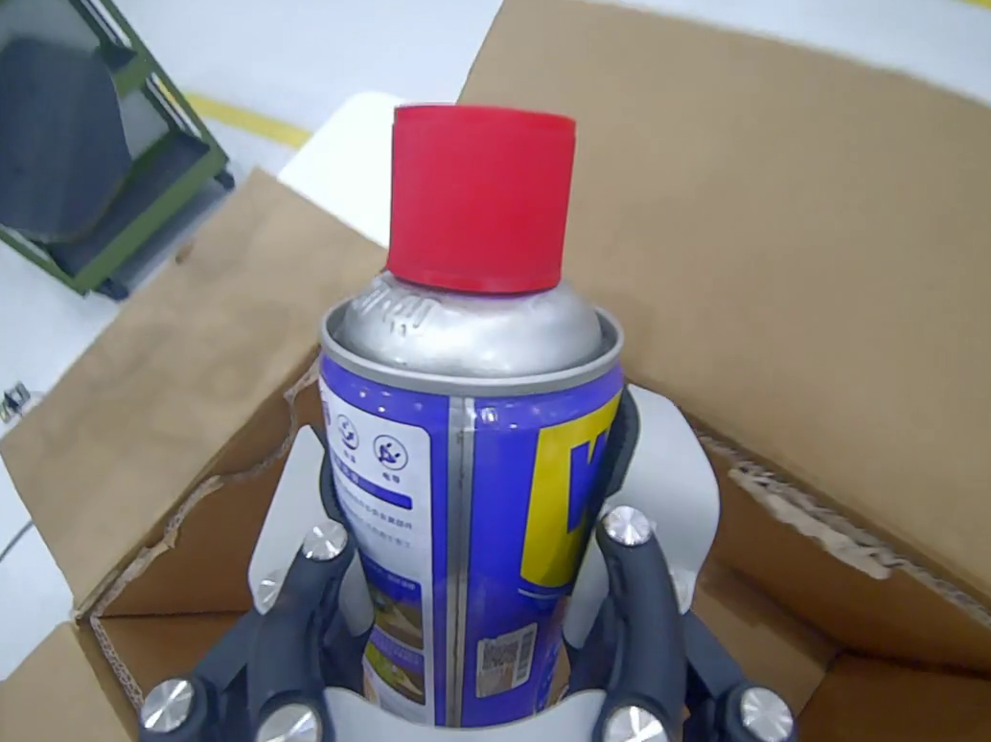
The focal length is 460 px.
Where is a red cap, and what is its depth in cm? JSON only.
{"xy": [478, 179], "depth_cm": 7.2}
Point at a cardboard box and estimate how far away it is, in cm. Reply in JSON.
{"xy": [857, 270], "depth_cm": 13.1}
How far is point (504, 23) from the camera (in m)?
0.182
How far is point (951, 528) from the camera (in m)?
0.124
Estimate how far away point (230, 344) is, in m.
0.235
